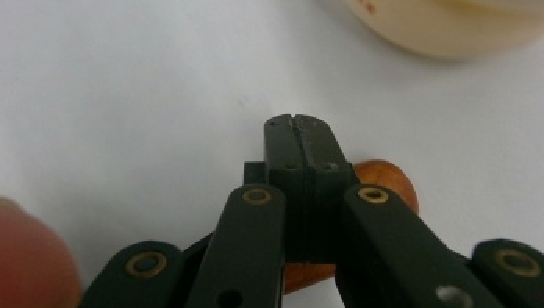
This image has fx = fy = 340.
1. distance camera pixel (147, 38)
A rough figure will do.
0.12 metres
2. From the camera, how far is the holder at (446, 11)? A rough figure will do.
0.10 metres
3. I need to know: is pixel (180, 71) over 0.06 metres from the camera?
yes
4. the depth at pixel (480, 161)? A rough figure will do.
0.13 metres
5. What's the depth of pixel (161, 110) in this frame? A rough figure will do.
0.12 metres
